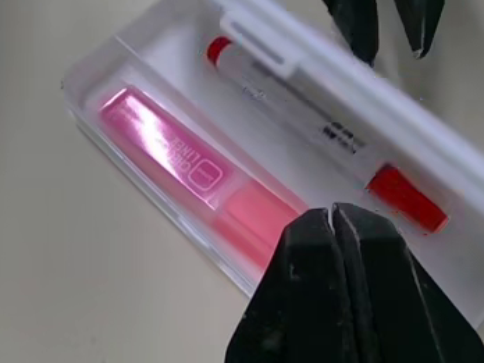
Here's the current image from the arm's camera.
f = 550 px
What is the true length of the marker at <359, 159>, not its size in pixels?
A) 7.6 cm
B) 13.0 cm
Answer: B
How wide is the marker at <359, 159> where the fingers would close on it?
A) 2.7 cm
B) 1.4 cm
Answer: B
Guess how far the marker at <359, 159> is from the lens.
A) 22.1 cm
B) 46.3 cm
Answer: A
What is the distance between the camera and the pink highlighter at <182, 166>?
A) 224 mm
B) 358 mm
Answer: A
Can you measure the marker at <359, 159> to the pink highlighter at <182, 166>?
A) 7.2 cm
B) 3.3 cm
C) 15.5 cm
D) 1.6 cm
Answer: A
